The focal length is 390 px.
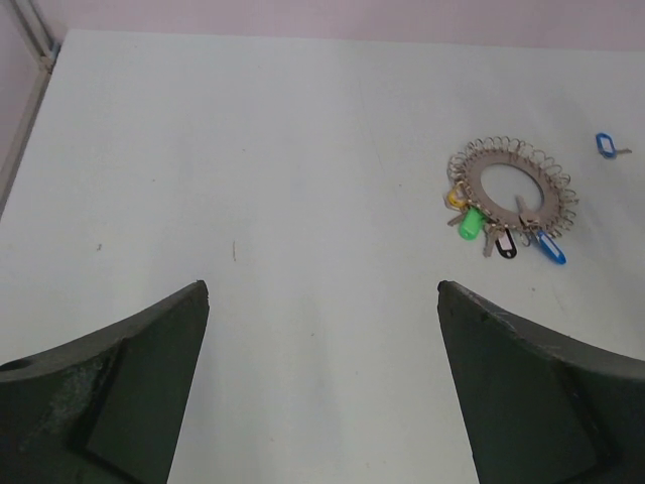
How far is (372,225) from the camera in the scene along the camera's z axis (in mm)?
459

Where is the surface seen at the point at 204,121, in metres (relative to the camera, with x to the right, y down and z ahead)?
(-0.157, -0.159, 0.506)

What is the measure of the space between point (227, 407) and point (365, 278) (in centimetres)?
18.5

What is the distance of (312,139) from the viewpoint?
1.684 ft

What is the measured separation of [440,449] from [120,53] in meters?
0.633

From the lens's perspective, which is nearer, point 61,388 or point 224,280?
point 61,388

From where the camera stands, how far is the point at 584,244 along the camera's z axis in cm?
48.4

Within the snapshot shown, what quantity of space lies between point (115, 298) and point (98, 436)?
33.8 centimetres

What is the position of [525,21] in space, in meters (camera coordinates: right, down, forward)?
(0.329, -0.368, 0.642)

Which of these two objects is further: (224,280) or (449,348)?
(224,280)

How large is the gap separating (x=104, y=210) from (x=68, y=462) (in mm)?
409

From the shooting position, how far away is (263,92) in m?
0.547

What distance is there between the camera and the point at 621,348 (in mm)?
419

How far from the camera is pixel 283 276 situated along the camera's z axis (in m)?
0.412

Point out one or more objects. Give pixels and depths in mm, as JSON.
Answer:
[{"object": "loose blue-tagged key", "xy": [606, 145], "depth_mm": 578}]

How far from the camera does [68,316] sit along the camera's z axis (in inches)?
14.36

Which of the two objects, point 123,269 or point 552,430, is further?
point 123,269

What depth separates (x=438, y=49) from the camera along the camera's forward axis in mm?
647
